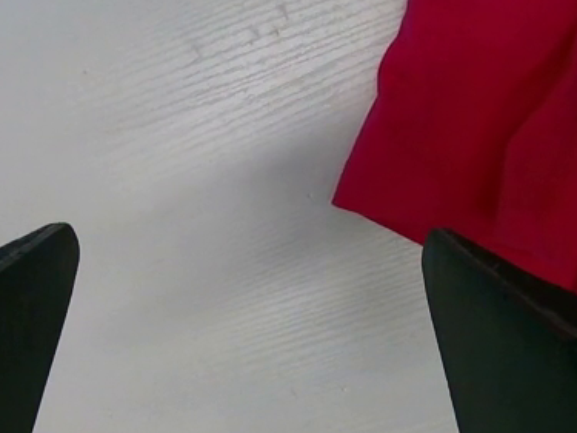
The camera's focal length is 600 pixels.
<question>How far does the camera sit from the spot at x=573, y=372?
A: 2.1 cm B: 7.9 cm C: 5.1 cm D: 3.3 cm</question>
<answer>B</answer>
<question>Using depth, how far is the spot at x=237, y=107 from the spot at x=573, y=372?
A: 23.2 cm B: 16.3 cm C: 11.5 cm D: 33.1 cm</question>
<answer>A</answer>
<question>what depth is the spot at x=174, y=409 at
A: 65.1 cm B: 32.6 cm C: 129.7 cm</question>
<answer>B</answer>
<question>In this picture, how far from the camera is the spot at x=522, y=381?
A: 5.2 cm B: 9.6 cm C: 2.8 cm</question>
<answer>B</answer>
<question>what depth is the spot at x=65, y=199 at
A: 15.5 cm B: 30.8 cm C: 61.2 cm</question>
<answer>B</answer>
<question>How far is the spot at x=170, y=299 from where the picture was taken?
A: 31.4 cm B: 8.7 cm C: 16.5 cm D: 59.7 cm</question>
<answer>A</answer>
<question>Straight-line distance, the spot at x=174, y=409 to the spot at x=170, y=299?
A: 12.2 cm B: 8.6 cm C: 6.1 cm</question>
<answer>C</answer>
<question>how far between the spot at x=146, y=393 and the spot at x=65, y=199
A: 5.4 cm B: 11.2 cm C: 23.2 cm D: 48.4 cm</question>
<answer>B</answer>
